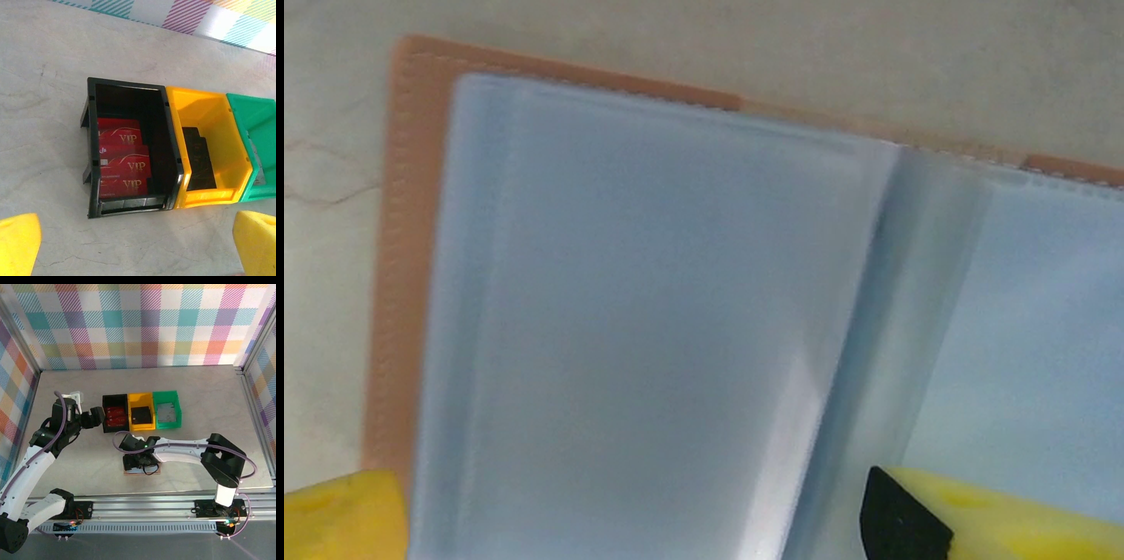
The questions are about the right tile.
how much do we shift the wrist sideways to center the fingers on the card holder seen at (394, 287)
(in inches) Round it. That's 2 in to the left.
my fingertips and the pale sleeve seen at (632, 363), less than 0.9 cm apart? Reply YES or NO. NO
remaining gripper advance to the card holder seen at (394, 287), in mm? The card holder seen at (394, 287) is 37 mm ahead.
